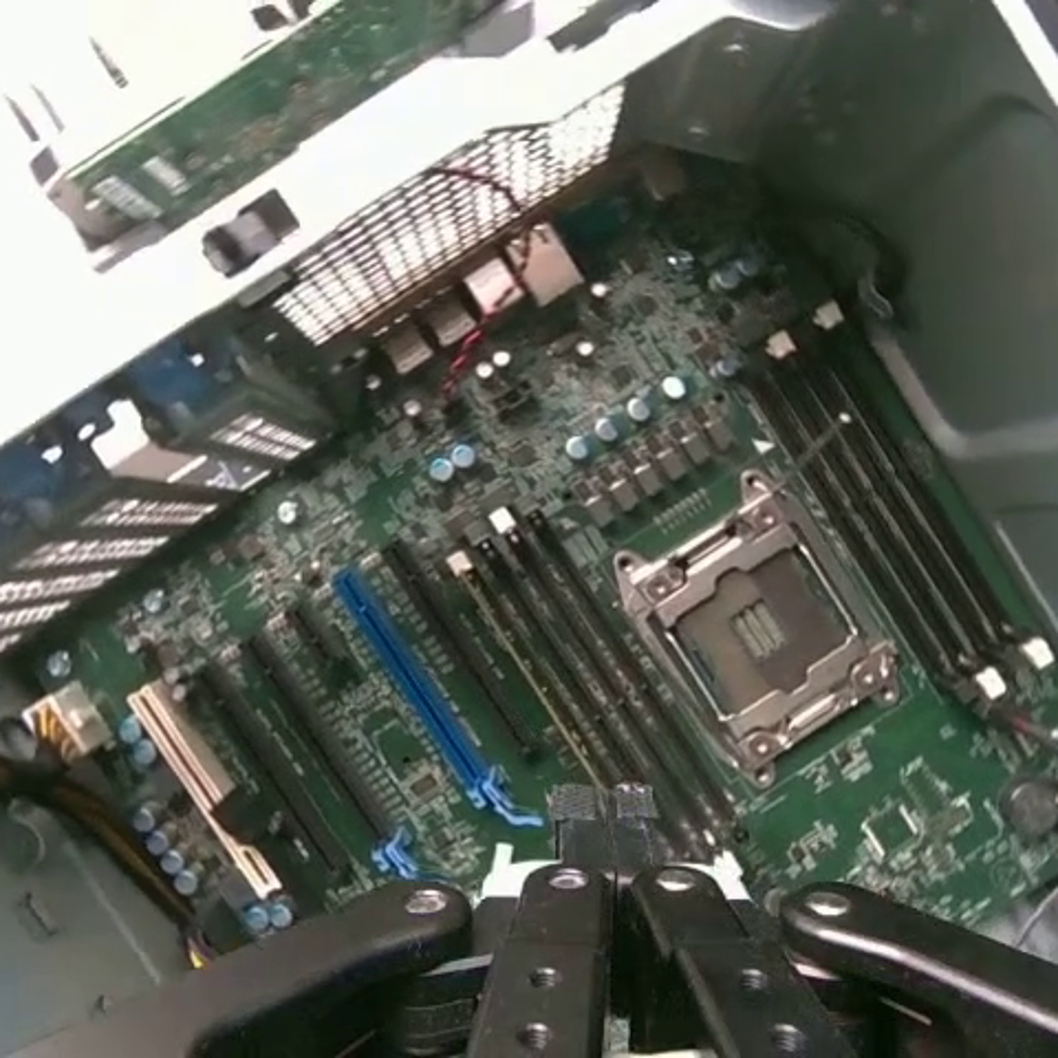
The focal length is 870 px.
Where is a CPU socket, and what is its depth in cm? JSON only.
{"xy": [750, 611], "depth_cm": 32.1}
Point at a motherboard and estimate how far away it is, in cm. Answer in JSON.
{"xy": [631, 530], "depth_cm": 32.0}
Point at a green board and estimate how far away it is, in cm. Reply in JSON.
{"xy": [882, 803], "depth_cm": 32.5}
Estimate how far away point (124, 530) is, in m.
0.257
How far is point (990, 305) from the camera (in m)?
0.253
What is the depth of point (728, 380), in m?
0.320
